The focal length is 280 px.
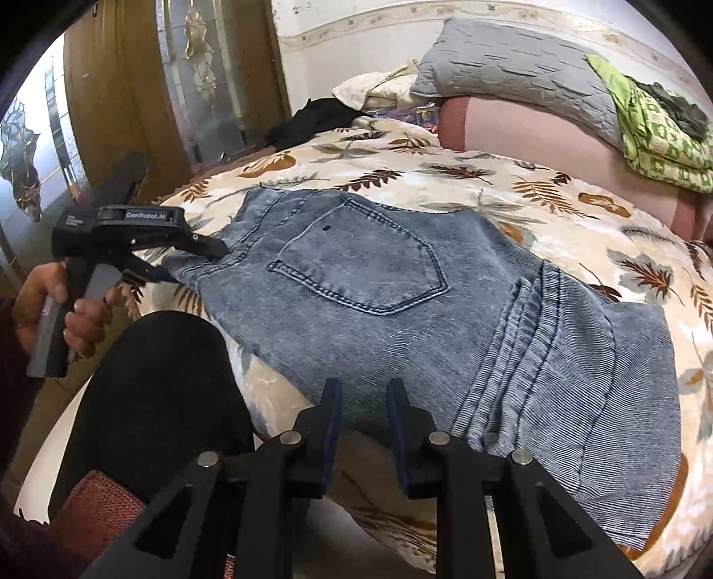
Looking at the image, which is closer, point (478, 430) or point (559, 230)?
point (478, 430)

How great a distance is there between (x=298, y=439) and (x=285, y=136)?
0.90 m

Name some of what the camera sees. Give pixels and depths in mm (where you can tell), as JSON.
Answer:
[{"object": "black garment", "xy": [311, 117], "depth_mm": 723}, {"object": "grey quilted pillow", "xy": [513, 76]}, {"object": "green patterned cloth", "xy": [660, 133]}, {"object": "pink bolster", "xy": [535, 133], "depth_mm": 472}, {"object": "wooden door", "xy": [111, 89]}, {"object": "bed", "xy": [557, 209], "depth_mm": 333}]

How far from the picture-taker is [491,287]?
0.20 m

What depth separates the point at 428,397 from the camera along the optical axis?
0.473 ft

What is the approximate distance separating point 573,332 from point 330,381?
17.9 centimetres

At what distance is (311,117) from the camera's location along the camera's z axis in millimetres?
723

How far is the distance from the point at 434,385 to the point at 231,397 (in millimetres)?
156

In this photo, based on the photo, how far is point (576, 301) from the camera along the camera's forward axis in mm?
169

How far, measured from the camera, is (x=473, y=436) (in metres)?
0.13

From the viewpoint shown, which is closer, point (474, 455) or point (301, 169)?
point (474, 455)

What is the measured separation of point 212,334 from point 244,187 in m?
0.39

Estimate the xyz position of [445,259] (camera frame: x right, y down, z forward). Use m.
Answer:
(0.073, -0.047, 0.226)

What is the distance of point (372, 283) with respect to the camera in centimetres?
20.7

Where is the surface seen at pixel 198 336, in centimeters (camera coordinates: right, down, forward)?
(-15.0, 2.0, 22.1)

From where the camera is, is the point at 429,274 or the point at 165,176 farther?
the point at 165,176

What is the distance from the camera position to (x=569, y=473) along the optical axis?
4.00 inches

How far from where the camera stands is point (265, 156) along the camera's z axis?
688mm
